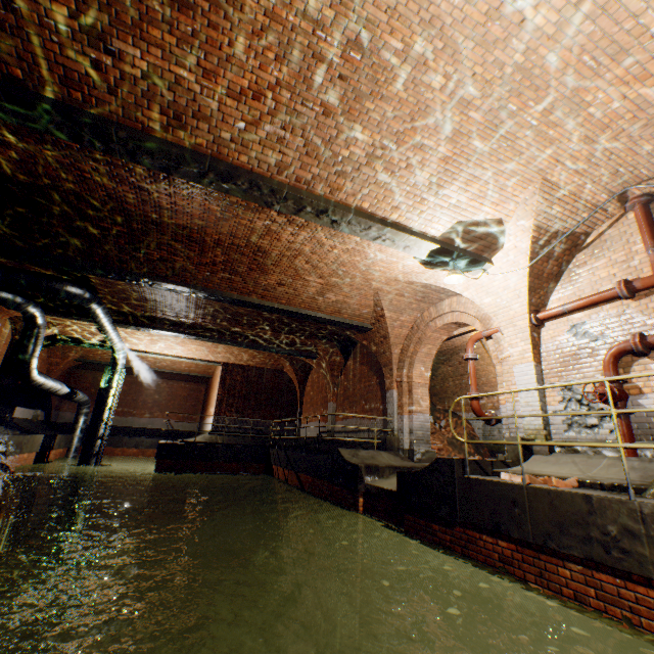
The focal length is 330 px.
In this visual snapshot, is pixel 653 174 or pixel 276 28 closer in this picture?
pixel 276 28

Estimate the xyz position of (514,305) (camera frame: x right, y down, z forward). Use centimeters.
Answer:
(418, -49, 729)

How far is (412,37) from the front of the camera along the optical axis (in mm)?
3715

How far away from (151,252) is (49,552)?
610 inches

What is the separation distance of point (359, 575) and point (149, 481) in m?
19.7

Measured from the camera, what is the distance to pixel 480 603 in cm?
482

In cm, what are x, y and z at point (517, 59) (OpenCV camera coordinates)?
(224, -314, 385)

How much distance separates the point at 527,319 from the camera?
7074mm

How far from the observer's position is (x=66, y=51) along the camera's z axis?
3.90 metres

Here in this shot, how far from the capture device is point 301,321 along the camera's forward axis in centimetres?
1246

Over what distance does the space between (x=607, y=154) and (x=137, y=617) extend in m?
16.7

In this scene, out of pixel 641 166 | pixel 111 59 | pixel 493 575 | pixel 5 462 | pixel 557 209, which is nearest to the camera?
pixel 111 59

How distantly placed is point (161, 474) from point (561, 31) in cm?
1730

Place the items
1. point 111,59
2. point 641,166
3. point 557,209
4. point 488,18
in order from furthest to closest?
point 557,209
point 641,166
point 111,59
point 488,18

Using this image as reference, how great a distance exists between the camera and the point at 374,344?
12055 millimetres

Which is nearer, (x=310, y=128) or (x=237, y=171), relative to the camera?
(x=310, y=128)

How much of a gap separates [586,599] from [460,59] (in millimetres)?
6410

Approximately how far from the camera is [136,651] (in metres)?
9.08

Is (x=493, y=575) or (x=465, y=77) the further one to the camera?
(x=493, y=575)

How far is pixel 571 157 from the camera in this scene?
16.7 feet

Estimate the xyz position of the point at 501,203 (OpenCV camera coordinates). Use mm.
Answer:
(3184, -2251, 5977)

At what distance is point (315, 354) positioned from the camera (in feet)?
52.1

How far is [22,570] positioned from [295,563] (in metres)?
10.5
